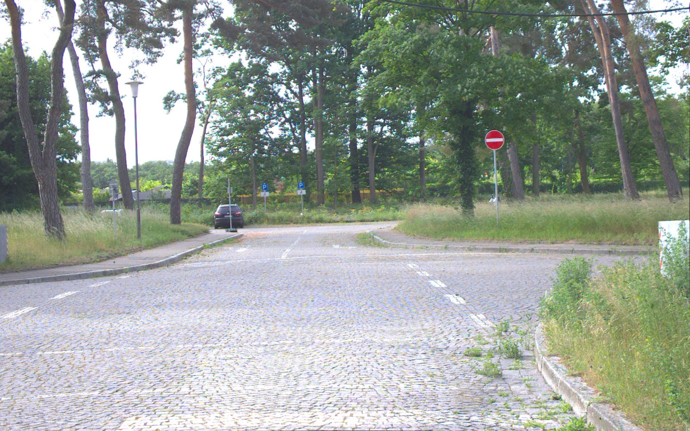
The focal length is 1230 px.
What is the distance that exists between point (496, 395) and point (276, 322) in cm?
562

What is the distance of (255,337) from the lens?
43.7ft

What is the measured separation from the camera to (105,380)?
34.6 ft

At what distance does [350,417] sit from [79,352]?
4.95m

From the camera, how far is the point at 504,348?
11.8 m

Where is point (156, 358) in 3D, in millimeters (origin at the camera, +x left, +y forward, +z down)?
(1790, 11863, 1414)

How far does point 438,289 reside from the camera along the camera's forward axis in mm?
19417

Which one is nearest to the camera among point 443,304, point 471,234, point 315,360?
point 315,360

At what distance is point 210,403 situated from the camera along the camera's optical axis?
9154 mm

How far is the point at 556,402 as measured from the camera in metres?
9.19

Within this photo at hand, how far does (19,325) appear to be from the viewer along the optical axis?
15.6m

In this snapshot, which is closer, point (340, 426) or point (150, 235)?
point (340, 426)

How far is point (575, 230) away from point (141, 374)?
24.9 meters

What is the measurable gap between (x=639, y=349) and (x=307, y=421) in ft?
7.88

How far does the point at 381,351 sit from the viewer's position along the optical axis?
11.9 m

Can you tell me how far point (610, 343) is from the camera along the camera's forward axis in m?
9.64

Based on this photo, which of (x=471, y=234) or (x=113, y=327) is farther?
(x=471, y=234)

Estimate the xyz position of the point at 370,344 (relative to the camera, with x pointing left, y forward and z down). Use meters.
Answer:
(-0.28, 12.55, 1.35)

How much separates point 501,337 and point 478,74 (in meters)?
27.3

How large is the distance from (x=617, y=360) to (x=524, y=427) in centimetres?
119

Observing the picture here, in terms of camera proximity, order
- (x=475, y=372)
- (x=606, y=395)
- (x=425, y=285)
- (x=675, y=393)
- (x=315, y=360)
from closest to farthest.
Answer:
(x=675, y=393), (x=606, y=395), (x=475, y=372), (x=315, y=360), (x=425, y=285)

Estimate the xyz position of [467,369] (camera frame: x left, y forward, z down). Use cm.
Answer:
(-110, 1087, 139)

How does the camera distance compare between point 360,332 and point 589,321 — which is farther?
point 360,332
